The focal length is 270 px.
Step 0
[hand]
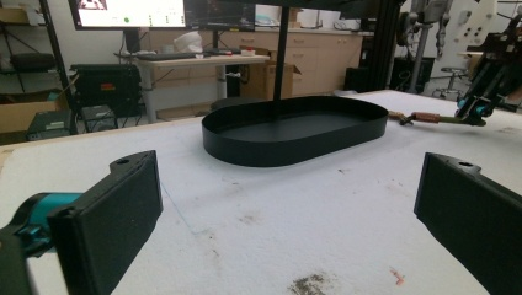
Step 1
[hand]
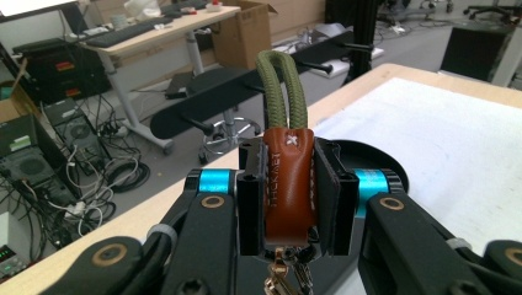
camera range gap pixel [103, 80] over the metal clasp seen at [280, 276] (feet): 7
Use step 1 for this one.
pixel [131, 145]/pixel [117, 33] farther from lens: pixel [131, 145]
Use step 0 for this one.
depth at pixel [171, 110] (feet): 7
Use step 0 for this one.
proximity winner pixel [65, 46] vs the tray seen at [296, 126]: tray seen at [296, 126]
